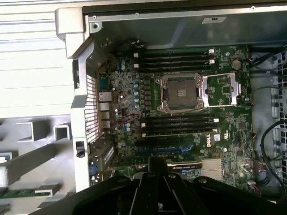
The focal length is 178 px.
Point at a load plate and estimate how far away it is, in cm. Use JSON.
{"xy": [222, 87], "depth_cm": 35.9}
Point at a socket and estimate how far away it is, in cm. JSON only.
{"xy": [181, 92], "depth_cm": 35.5}
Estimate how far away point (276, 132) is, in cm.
37.5
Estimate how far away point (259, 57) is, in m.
0.371
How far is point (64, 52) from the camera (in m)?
0.377
